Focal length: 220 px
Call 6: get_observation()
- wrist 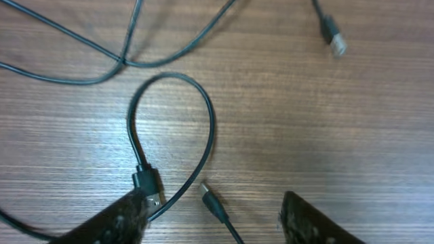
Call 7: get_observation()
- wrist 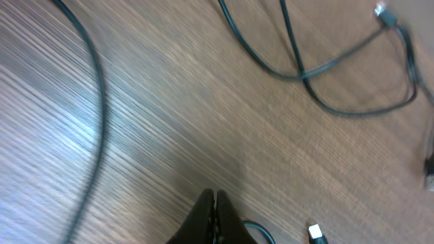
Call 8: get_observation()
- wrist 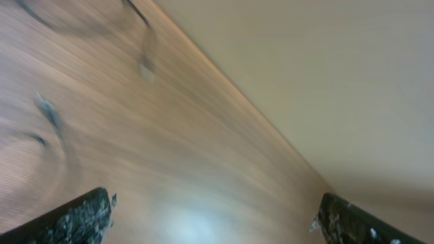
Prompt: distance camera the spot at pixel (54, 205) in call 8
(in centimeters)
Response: 24.1 centimetres

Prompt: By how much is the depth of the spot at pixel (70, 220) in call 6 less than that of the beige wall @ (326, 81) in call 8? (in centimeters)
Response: 25.7 centimetres

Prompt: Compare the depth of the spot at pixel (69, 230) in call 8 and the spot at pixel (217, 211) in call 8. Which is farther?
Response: The spot at pixel (217, 211) in call 8

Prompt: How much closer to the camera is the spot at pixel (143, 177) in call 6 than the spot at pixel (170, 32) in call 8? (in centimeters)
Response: 22.8 centimetres

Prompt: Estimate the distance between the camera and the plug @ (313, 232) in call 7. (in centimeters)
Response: 15.9 centimetres

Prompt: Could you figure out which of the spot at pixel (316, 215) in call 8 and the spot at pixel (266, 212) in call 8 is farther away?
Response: The spot at pixel (316, 215) in call 8

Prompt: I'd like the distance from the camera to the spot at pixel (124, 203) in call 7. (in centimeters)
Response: 12.4 centimetres

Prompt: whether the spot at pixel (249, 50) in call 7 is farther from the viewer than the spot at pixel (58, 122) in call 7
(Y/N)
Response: Y

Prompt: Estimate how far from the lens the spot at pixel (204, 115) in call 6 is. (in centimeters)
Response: 16.4 centimetres

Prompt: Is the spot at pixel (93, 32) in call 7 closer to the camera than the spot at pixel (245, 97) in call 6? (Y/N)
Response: Y

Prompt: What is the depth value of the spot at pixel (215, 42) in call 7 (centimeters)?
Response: 15.6 centimetres

